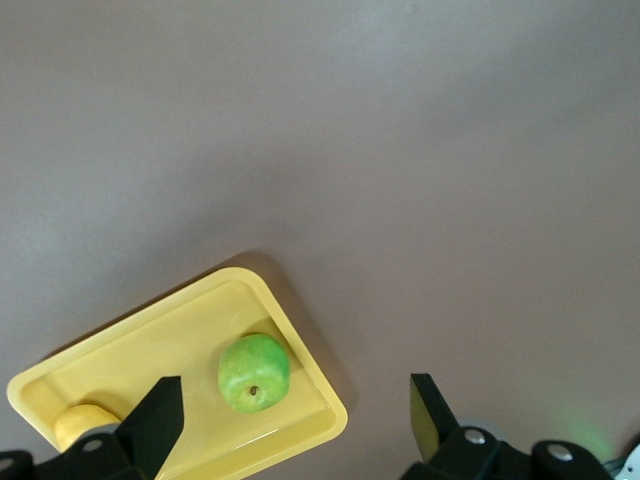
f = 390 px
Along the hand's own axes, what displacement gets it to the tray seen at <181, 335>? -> The TCP reaches the tray seen at <181, 335> after a tool-frame translation of 6.0 in to the left, 3.3 in down and 11.1 in forward.
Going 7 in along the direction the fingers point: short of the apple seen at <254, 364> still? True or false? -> True
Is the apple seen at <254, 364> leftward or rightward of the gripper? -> That's left.
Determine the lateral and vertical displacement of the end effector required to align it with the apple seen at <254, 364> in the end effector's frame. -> You'd move 2.2 in to the left and 3.7 in down.
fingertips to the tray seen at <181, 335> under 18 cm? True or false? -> False
